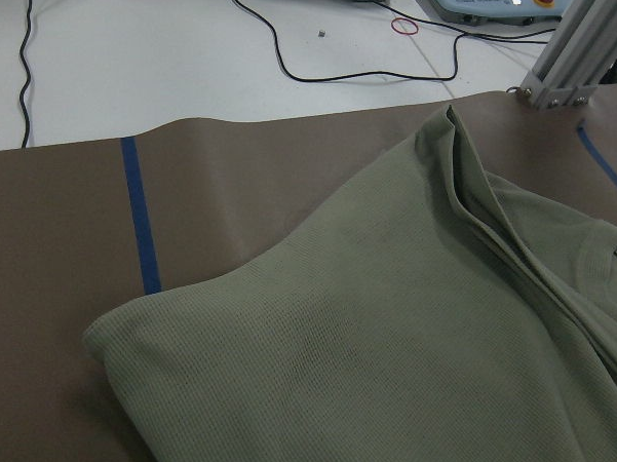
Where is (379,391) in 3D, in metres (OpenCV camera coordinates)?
(0.041, 0.094, 0.277)

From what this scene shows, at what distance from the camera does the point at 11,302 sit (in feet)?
0.910

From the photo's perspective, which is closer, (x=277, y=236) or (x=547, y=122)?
(x=277, y=236)

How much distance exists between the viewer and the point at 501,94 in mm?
466

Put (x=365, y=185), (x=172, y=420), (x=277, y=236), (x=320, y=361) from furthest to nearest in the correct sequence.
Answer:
(x=365, y=185)
(x=277, y=236)
(x=320, y=361)
(x=172, y=420)

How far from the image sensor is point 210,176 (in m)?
0.355

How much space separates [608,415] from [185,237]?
0.288 meters

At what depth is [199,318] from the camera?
26.9cm

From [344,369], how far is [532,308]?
14.3cm

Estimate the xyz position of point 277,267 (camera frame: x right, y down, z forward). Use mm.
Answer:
(-20, 24, 315)

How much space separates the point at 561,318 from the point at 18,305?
34.3 centimetres

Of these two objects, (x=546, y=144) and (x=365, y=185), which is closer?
(x=365, y=185)

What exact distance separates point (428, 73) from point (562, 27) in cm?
25.6

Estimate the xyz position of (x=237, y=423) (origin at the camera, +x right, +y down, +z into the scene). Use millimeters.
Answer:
(-38, 103, 254)

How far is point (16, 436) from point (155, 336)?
8.2 centimetres

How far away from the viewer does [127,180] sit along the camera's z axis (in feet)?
1.121

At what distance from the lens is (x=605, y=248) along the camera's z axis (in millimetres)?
370

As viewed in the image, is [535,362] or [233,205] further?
[233,205]

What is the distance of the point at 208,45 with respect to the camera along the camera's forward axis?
2.040 feet

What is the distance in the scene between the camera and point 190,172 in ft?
1.161

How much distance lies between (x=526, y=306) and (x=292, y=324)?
163 mm

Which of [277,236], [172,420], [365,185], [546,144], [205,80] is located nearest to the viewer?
[172,420]

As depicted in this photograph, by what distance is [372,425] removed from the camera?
26.5 cm
